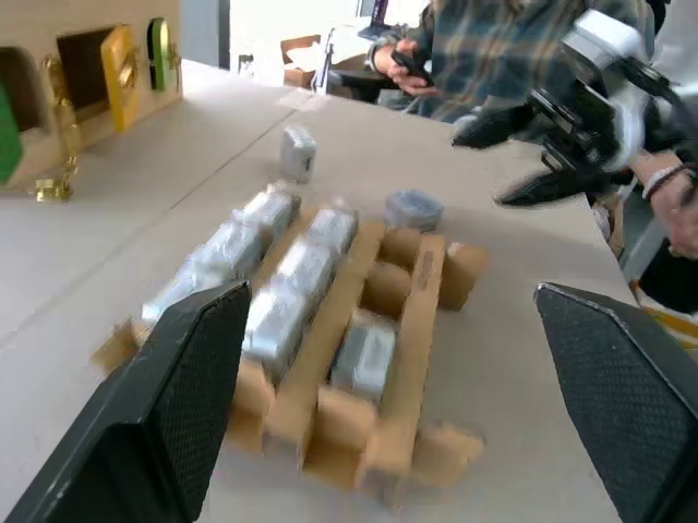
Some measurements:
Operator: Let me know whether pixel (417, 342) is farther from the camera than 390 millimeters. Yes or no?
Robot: No
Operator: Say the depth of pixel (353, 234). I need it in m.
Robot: Estimated at 0.283 meters.
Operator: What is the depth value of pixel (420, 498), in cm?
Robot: Roughly 19.5 centimeters from the viewpoint.
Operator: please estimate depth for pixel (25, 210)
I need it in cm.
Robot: Its depth is about 31.1 centimeters.
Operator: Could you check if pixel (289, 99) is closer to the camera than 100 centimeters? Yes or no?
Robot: Yes
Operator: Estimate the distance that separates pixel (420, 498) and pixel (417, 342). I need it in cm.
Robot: My estimate is 7.1 centimeters.
